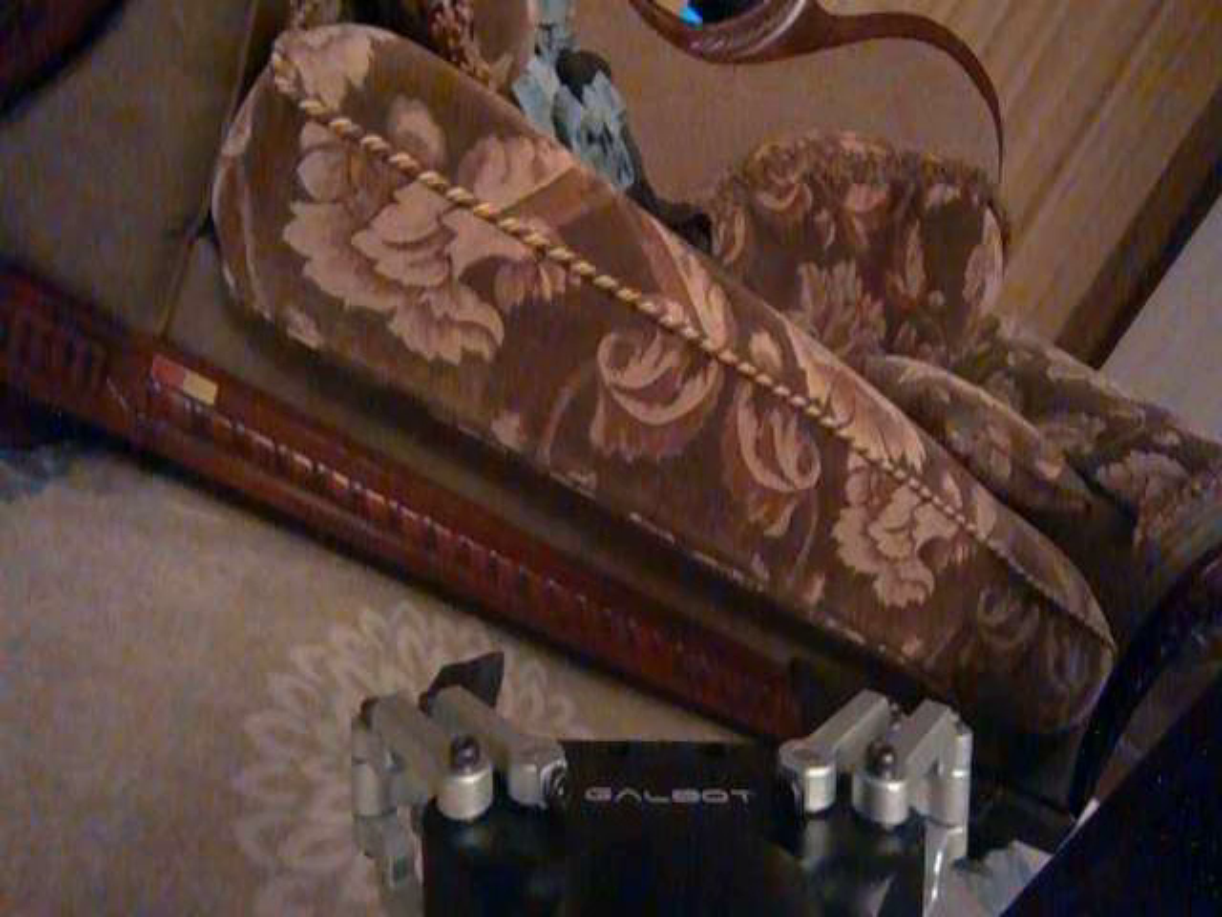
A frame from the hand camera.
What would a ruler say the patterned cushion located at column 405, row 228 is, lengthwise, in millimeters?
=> 1213 mm
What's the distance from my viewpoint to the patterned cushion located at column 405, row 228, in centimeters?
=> 52.5 cm
